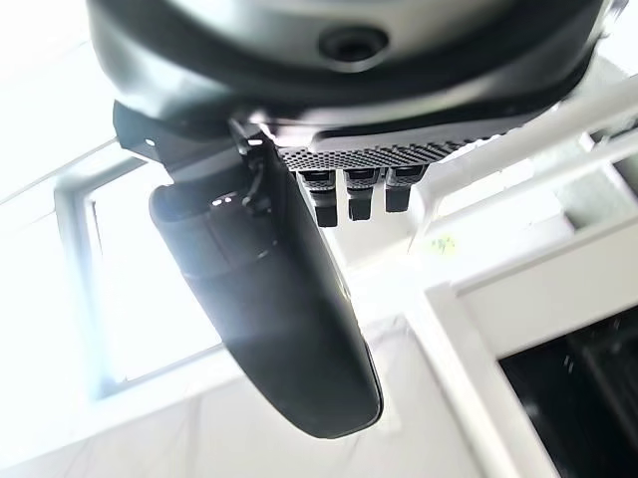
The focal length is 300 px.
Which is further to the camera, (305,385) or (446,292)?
(446,292)

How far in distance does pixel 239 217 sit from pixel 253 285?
19 millimetres

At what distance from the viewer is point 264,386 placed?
8.7cm

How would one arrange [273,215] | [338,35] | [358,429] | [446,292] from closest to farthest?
[338,35] < [273,215] < [358,429] < [446,292]

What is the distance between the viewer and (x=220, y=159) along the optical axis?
0.201ft

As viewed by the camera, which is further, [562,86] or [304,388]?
[304,388]

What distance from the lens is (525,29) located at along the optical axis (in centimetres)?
4.2

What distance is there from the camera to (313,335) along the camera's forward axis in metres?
0.082

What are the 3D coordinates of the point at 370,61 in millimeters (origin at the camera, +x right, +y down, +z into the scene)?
(8, -29, 46)

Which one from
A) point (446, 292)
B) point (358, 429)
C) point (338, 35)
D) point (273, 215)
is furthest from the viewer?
point (446, 292)

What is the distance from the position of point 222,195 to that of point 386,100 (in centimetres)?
3.8

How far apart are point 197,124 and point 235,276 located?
0.114 feet

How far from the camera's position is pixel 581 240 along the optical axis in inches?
15.73

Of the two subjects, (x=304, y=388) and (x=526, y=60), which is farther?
(x=304, y=388)

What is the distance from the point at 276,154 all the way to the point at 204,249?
27mm

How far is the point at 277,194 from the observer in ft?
0.229

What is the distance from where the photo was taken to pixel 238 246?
0.072m

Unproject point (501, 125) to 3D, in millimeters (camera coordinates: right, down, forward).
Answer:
(34, -23, 56)

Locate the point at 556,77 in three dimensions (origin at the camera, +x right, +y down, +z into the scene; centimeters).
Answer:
(3.8, -2.8, 4.8)

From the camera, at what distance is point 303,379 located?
0.087 meters

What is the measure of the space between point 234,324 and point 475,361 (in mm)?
379

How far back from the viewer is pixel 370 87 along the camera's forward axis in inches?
1.93

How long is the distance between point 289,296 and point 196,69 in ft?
0.174
